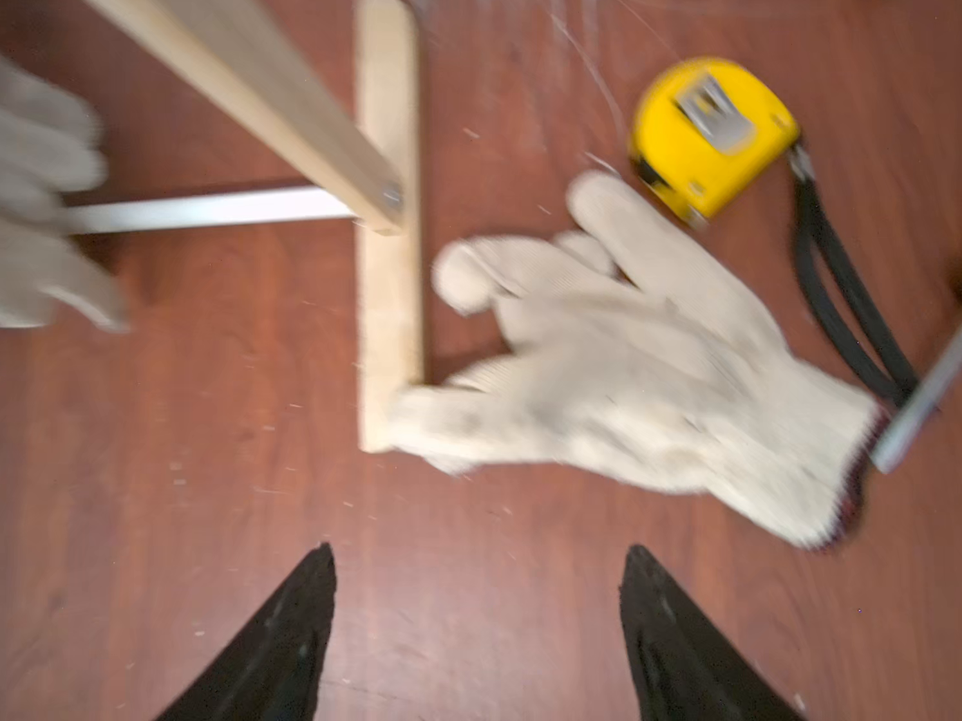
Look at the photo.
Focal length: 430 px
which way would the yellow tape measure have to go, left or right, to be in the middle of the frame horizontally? left
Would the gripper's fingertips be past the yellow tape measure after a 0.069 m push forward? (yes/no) no
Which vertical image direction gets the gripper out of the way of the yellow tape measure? down
